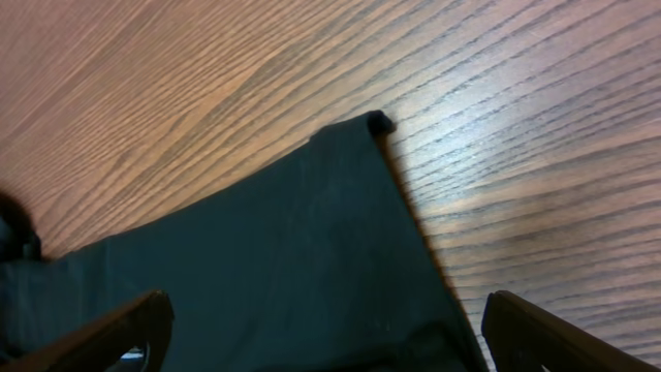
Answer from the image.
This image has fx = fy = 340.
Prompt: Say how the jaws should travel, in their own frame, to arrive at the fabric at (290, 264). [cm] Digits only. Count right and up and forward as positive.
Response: -2.4, -6.6, 10.4

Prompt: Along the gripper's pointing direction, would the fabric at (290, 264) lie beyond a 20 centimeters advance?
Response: no

